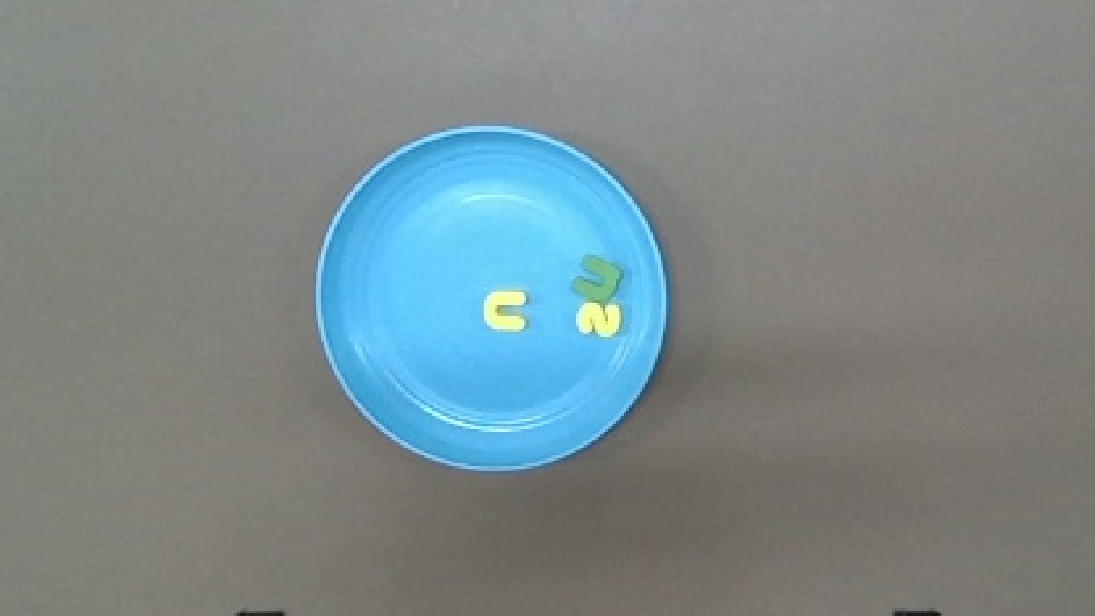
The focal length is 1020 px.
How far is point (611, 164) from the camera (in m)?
0.592
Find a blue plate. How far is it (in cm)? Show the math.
Location: (488, 269)
Edges: (317, 298), (664, 298)
Apparent span = 664 - 317 = 347 px
Real span ≈ 19.7 cm
Distance = focal length · real span / apparent span = 1020 · 19.7 / 347 = 57.9 cm
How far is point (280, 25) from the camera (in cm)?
58.2
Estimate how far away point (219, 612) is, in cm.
62.7
